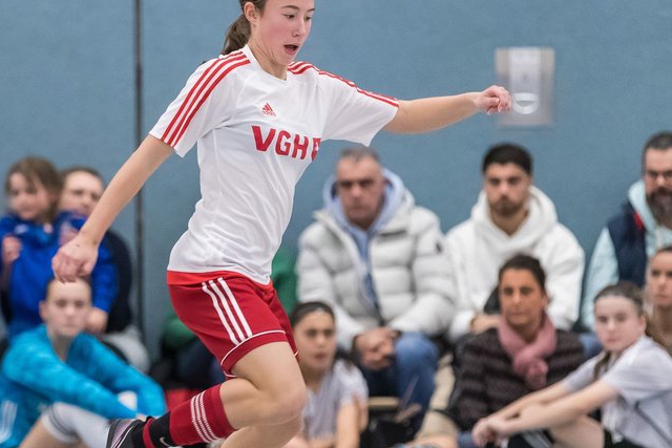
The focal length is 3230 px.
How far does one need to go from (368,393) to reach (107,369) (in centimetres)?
139

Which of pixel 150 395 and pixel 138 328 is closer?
pixel 150 395

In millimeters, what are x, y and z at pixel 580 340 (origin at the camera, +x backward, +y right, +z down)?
(-16664, 1256, 600)

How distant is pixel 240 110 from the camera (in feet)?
33.4

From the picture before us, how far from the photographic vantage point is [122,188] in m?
9.89

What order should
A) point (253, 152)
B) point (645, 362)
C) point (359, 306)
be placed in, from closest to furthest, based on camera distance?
point (253, 152) < point (645, 362) < point (359, 306)

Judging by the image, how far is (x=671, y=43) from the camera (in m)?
20.3

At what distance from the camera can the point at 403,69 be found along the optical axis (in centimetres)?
2040

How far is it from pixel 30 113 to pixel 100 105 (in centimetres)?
45

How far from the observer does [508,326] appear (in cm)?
1645

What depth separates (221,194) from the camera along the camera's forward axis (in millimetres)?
10253

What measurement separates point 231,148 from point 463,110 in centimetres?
108

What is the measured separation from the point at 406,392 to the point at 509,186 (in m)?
1.58

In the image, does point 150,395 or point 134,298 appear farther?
point 134,298

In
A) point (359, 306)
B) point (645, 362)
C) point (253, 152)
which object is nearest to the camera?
point (253, 152)

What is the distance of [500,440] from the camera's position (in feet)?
51.1

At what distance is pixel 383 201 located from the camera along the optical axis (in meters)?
18.4

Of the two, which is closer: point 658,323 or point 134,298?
point 658,323

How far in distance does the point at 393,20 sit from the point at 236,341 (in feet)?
34.6

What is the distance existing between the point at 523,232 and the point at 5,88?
3.91 meters

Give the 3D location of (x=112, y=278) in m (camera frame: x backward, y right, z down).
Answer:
(-18.43, -1.28, 0.31)

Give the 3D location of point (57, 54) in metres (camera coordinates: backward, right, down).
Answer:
(-20.43, -1.77, -1.08)

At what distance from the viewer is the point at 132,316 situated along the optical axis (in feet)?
64.8
